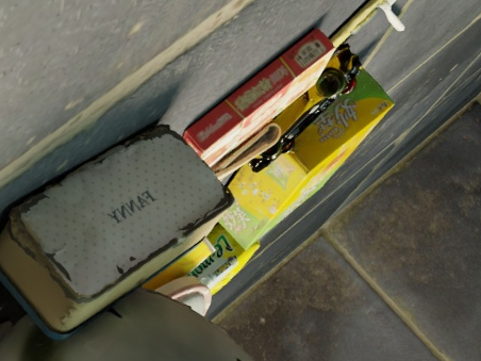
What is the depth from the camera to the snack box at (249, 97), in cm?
84.4
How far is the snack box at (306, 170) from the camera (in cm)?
115.3
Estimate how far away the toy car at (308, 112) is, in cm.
97.6
